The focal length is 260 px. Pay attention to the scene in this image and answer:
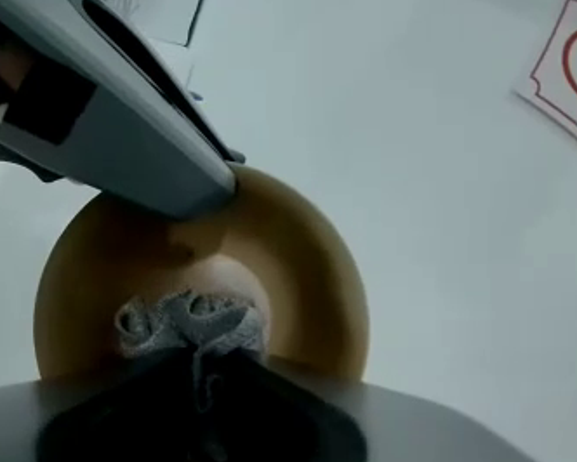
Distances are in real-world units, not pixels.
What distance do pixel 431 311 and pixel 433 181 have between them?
11.8cm

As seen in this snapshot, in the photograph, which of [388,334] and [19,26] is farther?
[388,334]

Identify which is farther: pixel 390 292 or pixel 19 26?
pixel 390 292

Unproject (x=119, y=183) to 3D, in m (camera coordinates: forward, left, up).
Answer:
(0.058, 0.044, 0.012)

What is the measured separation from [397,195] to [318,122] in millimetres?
135

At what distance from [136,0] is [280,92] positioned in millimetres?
461

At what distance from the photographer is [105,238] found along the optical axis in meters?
0.080

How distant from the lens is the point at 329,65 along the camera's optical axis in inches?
11.85

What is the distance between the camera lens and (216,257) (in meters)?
0.115

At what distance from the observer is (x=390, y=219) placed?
26.9cm

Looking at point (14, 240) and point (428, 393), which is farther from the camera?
point (14, 240)

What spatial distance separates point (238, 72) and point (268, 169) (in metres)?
0.209

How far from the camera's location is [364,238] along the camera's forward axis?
290 millimetres

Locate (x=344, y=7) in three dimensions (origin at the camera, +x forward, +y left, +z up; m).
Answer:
(0.271, -0.088, 0.274)

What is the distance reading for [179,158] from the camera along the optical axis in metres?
0.062

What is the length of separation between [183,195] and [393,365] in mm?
281

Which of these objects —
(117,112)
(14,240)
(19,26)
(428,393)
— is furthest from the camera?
(14,240)

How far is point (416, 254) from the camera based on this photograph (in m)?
0.252

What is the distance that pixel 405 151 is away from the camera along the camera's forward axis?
0.253 meters

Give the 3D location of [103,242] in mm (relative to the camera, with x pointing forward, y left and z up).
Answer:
(80, 67, -5)

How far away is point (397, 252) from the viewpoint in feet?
0.869

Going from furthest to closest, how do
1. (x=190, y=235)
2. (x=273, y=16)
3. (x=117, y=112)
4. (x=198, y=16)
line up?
(x=198, y=16) → (x=273, y=16) → (x=190, y=235) → (x=117, y=112)

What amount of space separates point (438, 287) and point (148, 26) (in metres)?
0.752
